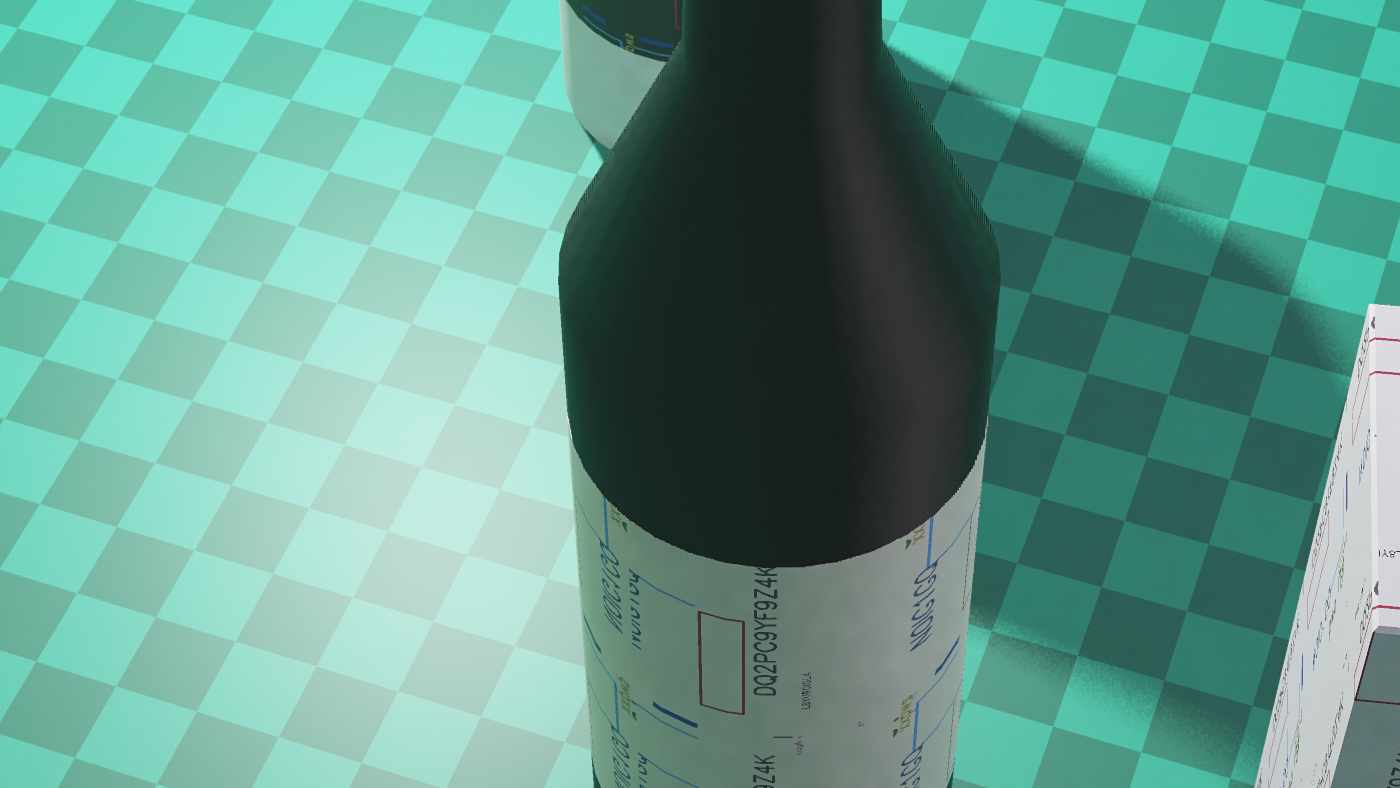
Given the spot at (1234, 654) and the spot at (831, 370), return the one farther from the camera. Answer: spot at (1234, 654)
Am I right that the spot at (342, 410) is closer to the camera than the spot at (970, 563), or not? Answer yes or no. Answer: no
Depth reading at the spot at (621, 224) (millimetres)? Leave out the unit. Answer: 512
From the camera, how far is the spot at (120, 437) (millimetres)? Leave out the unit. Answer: 752
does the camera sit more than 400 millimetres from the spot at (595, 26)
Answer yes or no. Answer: yes
